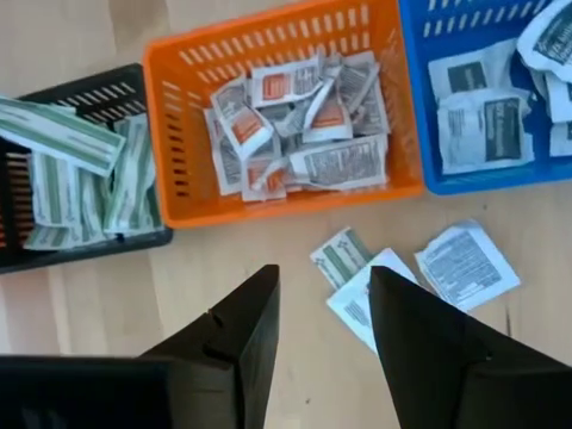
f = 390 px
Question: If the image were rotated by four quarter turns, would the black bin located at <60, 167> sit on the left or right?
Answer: left

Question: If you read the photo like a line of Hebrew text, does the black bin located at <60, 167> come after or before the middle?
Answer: after

